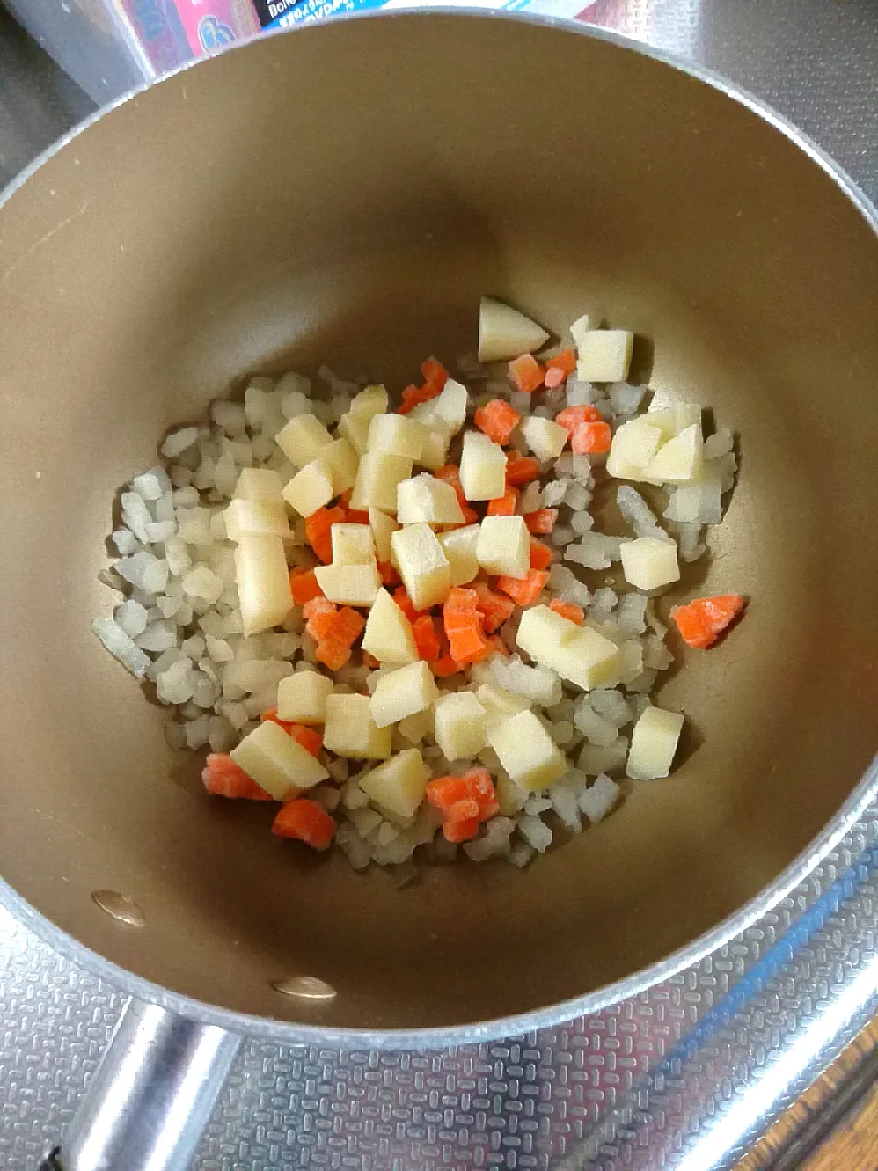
What's the actual width across the orange carrot piece at column 706, row 618? Round it.
1 centimetre

Find the true width of the diced potato cube at column 567, row 648. Round it.
1 centimetre

